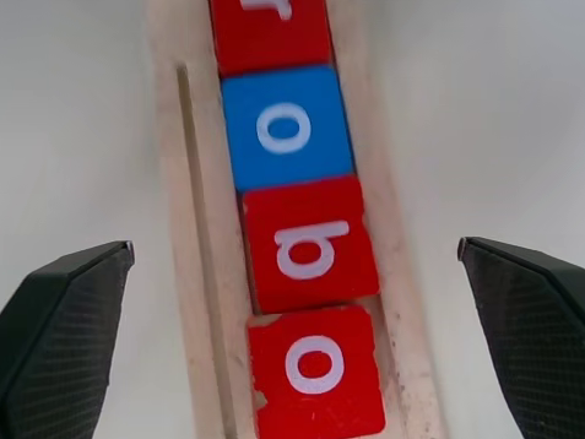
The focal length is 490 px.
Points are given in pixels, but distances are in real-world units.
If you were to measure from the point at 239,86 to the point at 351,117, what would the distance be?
30 mm

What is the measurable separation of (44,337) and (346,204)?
7.5 cm

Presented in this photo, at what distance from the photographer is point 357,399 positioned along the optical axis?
11.2 cm

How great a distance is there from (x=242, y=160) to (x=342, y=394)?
0.200ft

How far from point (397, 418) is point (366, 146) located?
6.9cm

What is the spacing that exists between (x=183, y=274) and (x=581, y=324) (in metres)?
0.09

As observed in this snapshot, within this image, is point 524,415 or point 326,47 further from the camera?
point 326,47

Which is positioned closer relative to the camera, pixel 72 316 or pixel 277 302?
pixel 72 316

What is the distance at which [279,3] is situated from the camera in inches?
5.04

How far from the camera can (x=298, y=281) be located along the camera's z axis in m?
0.12

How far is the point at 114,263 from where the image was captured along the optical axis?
0.302 feet

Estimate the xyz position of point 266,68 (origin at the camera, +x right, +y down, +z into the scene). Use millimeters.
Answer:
(-7, -40, 126)

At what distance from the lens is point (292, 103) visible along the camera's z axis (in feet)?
0.41

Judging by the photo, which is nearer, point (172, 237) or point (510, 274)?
point (510, 274)

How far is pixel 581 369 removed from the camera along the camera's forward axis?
66mm

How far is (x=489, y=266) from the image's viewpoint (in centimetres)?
9.3

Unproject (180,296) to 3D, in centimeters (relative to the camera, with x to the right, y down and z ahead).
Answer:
(-2.8, 1.9, 11.9)

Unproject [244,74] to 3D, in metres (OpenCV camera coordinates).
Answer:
(-0.013, -0.038, 0.126)

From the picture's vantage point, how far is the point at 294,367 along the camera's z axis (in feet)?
0.36

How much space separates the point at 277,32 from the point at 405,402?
0.327ft

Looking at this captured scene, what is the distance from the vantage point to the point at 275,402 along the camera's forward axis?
110mm
